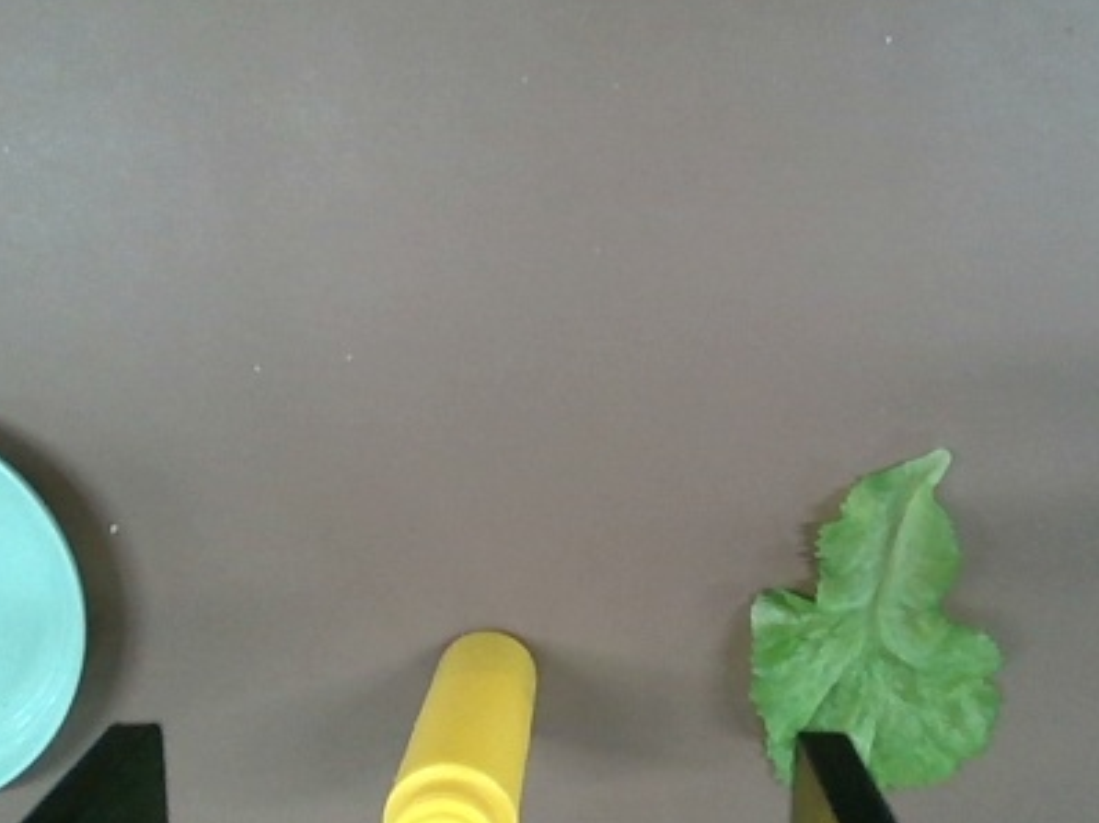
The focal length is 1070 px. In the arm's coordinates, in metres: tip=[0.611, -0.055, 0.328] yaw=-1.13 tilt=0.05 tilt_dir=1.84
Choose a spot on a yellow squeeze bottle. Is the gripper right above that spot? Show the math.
Yellow squeeze bottle: at (451, 818)
Where the gripper would land: (562, 419)
Gap right in the image ≈ -0.034 m
Gap up in the image ≈ -0.114 m
Image right, in the arm's axes = (cos(yaw), sin(yaw)) = (cos(-1.13), sin(-1.13)) = (0.427, -0.904)
Image up, in the arm's axes = (-sin(yaw), cos(yaw)) = (0.904, 0.427)
Move = gap right · image right + gap up · image up = -0.034 · (0.427, -0.904) + (-0.114) · (0.904, 0.427) = (-0.118, -0.018) m
Target = tip + move = (0.611, -0.055) + (-0.118, -0.018) = (0.493, -0.073) m
Length of the move = √((-0.118)² + (-0.018)²) = 0.119 m
Lined up (within 0.02 m)? 0.119 ≥ 0.02, so no
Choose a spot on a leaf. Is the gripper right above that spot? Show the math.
Leaf: at (862, 658)
Where the gripper would land: (562, 419)
Gap right in the image ≈ 0.136 m
Gap up in the image ≈ -0.111 m
Image right, in the arm's axes = (cos(yaw), sin(yaw)) = (cos(-1.13), sin(-1.13)) = (0.427, -0.904)
Image up, in the arm's axes = (-sin(yaw), cos(yaw)) = (0.904, 0.427)
Move = gap right · image right + gap up · image up = 0.136 · (0.427, -0.904) + (-0.111) · (0.904, 0.427) = (-0.042, -0.170) m
Target = tip + move = (0.611, -0.055) + (-0.042, -0.170) = (0.569, -0.225) m
Length of the move = √((-0.042)² + (-0.170)²) = 0.175 m
Lined up (within 0.02 m)? 0.175 ≥ 0.02, so no
